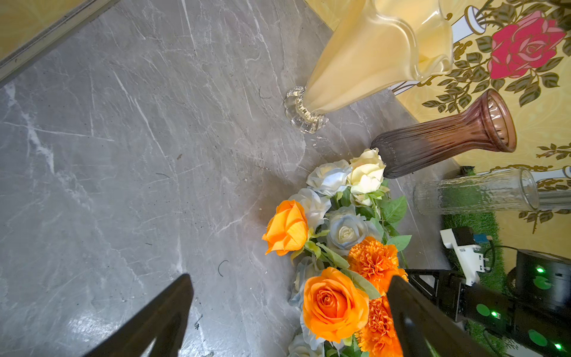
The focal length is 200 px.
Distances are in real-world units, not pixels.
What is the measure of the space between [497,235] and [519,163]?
0.228 m

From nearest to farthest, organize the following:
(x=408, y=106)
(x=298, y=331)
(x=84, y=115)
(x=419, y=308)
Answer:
(x=419, y=308) < (x=84, y=115) < (x=298, y=331) < (x=408, y=106)

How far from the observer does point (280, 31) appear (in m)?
0.419

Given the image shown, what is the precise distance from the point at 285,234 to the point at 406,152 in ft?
1.026

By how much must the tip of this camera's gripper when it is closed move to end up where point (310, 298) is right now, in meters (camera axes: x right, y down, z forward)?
(0.027, 0.084, 0.133)

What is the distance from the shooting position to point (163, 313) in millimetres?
76

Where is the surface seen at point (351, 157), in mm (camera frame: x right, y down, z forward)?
(143, -33, 445)

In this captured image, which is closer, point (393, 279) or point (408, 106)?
point (393, 279)

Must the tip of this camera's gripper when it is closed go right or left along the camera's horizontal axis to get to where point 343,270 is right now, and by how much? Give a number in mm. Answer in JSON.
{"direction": "right", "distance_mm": 74}

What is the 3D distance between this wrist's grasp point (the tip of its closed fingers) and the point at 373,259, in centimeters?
20.8

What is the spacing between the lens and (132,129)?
0.869ft

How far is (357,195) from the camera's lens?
371 mm

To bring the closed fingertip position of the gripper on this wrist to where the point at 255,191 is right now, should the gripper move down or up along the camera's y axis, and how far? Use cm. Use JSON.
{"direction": "up", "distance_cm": 2.3}

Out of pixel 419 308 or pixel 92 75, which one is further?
pixel 92 75

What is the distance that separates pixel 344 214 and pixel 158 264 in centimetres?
27.2

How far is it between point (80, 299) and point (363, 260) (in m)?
0.328

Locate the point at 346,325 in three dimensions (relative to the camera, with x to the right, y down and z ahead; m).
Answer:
(0.063, 0.150, 0.209)

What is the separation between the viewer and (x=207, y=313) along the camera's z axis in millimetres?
263

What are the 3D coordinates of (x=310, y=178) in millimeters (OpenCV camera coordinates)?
(43, 10, 360)

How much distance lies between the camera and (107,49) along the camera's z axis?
270 mm

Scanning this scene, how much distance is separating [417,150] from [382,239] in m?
0.191

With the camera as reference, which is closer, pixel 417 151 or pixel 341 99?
pixel 341 99

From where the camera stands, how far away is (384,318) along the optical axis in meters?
0.241

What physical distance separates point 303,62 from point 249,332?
0.470 m

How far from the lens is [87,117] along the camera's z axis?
0.246m

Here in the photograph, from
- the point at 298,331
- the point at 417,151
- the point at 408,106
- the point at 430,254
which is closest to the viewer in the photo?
the point at 298,331

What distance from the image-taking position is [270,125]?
0.364m
